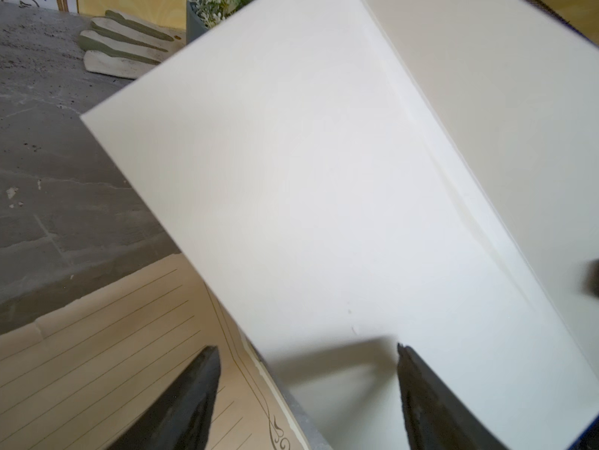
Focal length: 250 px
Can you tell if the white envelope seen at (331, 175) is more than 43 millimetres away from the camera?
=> Yes
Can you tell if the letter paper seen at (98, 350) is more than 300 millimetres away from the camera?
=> No
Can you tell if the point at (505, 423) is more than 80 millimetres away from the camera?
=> Yes
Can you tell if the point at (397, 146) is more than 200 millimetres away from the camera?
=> No
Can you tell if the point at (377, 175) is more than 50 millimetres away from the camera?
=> Yes
